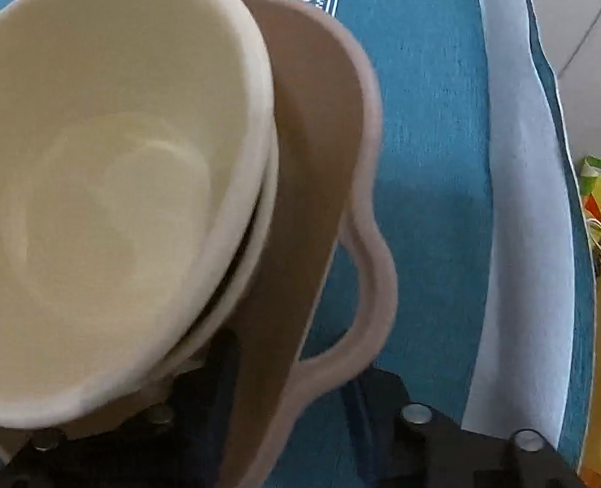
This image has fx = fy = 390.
measured distance the spot at pixel (x=367, y=221) to the spot at pixel (x=554, y=158) (centimeters) ... 5.8
the spot at pixel (x=216, y=467) distance from viewpoint (centimeters) ... 7.0
depth gap the spot at pixel (x=477, y=215) vs the spot at pixel (x=160, y=465) (centimeters) ... 6.7
the spot at pixel (x=347, y=307) depth estimate (centimeters) ... 13.3
closer to camera (the spot at pixel (x=554, y=158) vs the spot at pixel (x=113, y=463)) ... spot at pixel (x=113, y=463)
viewer distance to the spot at pixel (x=367, y=221) (centimeters) ... 7.6
3D dist the spot at pixel (x=477, y=215) to the spot at pixel (x=160, y=465) (centimeters) ... 12.6
